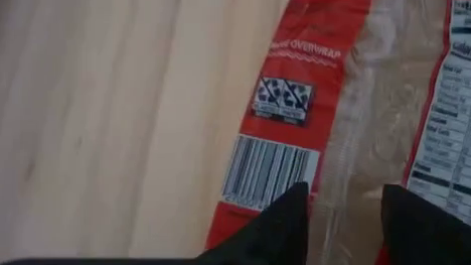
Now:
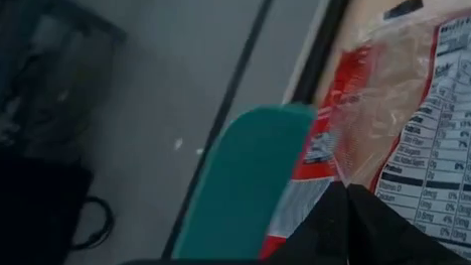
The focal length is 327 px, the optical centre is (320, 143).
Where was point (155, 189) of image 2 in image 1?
out of view
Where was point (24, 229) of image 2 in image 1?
out of view
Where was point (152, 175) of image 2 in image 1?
out of view
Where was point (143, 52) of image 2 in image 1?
out of view
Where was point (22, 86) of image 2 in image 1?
out of view
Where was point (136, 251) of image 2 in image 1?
out of view
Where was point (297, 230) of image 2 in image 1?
on the gripper
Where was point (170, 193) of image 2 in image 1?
out of view
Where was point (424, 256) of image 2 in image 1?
on the gripper
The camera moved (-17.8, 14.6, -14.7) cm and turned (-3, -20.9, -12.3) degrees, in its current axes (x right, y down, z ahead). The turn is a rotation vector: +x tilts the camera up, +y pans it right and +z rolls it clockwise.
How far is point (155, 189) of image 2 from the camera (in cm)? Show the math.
In image 1: out of view, so can't triangulate
Depth ≈ 163.8 cm
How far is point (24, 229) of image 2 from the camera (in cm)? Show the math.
In image 1: out of view, so can't triangulate
Depth ≈ 157.6 cm
